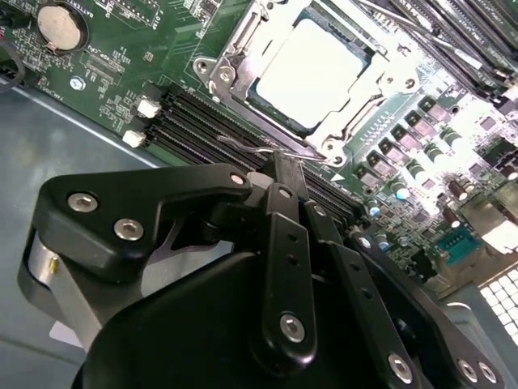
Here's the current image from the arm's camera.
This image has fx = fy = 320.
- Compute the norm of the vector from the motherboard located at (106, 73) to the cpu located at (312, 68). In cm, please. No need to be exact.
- My estimate is 11 cm.
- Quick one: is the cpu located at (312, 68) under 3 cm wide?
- no
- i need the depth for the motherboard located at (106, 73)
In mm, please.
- Its depth is about 172 mm.
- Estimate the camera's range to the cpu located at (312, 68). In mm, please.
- Approximately 159 mm.
